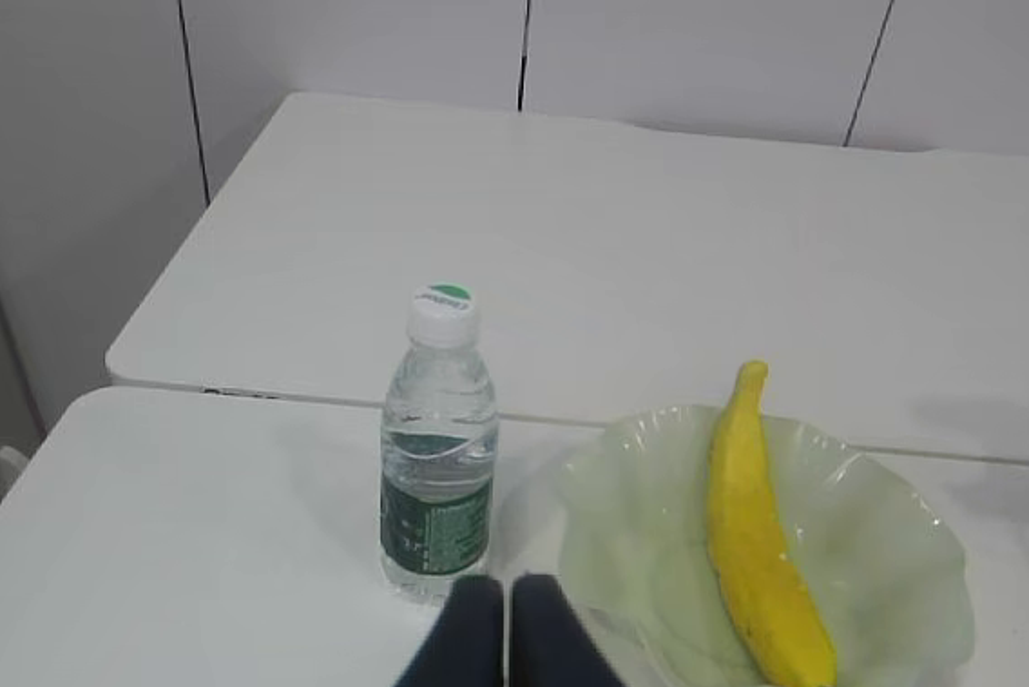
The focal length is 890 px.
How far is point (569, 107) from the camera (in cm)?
107.7
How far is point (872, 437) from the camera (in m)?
0.629
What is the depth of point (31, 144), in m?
1.146
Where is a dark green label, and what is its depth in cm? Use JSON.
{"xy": [435, 526], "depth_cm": 43.4}
